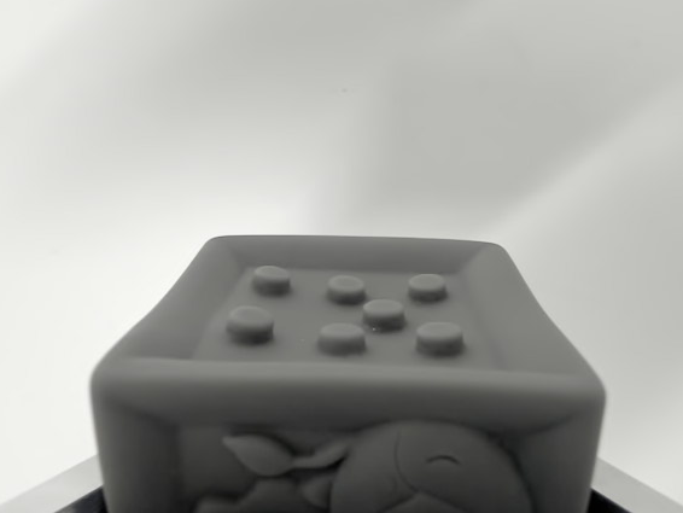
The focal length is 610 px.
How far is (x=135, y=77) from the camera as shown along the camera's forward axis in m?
0.19

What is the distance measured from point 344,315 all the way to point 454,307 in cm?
1.7

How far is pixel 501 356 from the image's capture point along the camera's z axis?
78 millimetres

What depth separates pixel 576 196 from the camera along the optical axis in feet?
0.64

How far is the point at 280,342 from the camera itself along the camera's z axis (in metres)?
0.08

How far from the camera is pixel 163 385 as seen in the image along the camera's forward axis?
69mm

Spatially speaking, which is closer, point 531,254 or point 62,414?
point 531,254

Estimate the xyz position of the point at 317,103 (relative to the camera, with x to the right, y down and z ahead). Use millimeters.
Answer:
(-7, -48, 190)

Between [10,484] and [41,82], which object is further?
[10,484]

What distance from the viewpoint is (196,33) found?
18.5cm

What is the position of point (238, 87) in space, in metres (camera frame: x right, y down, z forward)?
(-0.032, -0.052, 0.190)

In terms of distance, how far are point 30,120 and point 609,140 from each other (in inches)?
7.12

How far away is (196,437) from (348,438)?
0.057 feet

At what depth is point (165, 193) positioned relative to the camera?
20.1 cm

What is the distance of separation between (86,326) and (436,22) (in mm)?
154

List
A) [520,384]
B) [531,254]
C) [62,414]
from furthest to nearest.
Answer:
[62,414] → [531,254] → [520,384]

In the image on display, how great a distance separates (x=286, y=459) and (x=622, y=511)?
1.74 inches

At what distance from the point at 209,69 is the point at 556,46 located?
0.10 m

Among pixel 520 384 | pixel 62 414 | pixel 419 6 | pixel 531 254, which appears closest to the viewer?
pixel 520 384

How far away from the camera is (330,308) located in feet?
0.29

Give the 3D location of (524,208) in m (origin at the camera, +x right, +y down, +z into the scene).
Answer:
(0.059, -0.016, 0.197)

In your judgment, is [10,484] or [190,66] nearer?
[190,66]

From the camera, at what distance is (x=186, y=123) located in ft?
0.64
